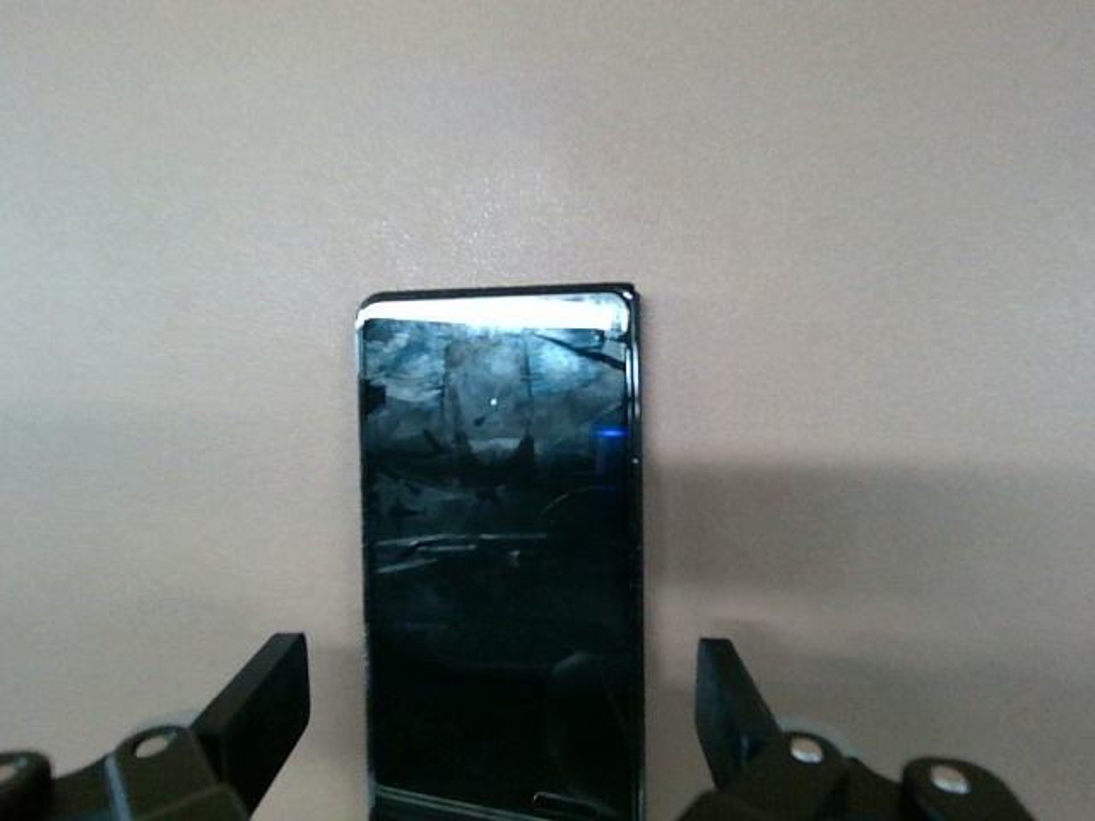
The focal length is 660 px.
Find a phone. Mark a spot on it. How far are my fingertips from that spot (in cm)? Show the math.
Where the fingertips would meet: at (508, 654), depth ≈ 16.4 cm
Phone: at (502, 548), depth ≈ 16.9 cm
Forward = object depth - fingertip depth = 16.9 - 16.4 = 0.5 cm
Right of the fingertips ≈ -0.2 cm
Down from the fingertips ≈ -2.5 cm
Total distance = sqrt(forward^2 + right^2 + down^2) = sqrt(0.5^2 + (-0.2)^2 + (-2.5)^2) = 2.6 cm
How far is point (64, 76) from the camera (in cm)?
18.7
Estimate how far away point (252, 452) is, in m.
0.186
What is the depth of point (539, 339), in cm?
16.6
